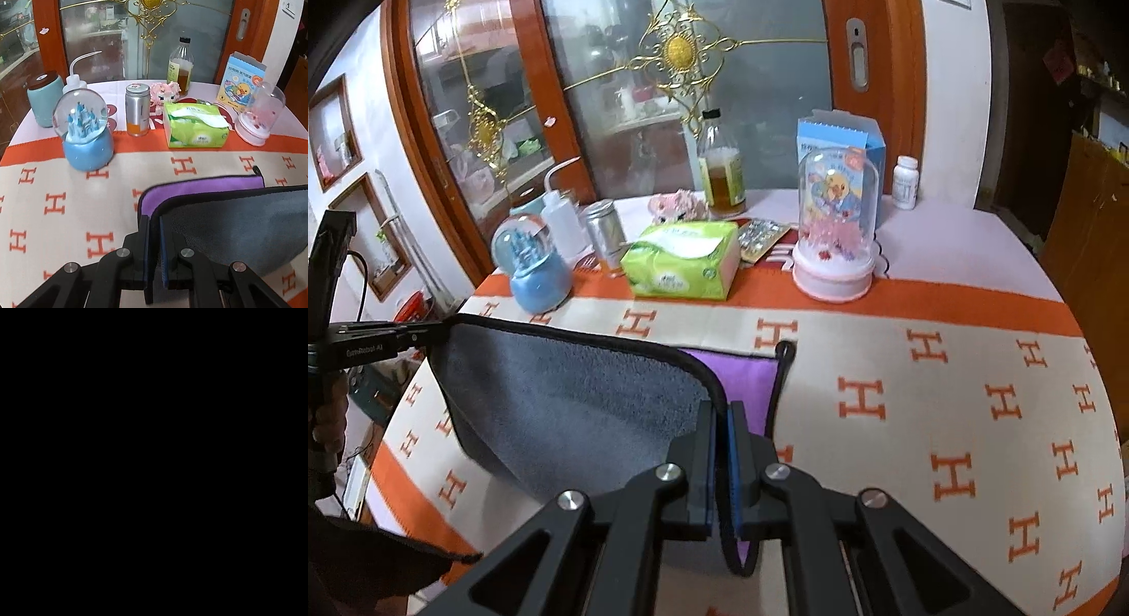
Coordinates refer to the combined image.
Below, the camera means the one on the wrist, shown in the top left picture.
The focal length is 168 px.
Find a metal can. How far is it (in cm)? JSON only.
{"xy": [137, 113], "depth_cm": 33.3}
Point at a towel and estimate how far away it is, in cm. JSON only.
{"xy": [241, 222], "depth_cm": 14.7}
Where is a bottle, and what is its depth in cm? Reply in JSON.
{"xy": [180, 66], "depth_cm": 40.4}
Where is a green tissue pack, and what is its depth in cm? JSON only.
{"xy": [193, 127], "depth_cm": 32.4}
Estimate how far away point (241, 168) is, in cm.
35.2
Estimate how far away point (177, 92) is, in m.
0.424
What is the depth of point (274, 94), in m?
0.285
